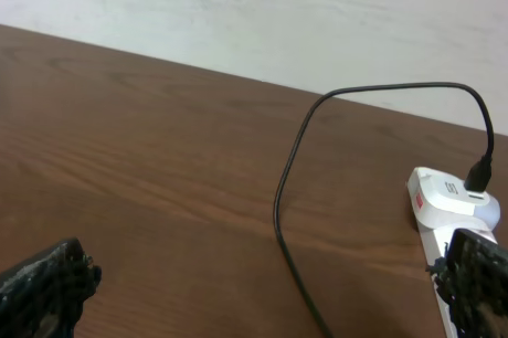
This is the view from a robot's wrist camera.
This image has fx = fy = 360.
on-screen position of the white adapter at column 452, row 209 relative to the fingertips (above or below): Above.
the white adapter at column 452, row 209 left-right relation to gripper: Right.
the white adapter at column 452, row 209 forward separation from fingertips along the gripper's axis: 192 mm.
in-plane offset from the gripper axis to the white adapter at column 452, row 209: Right 172 mm, then down 119 mm.
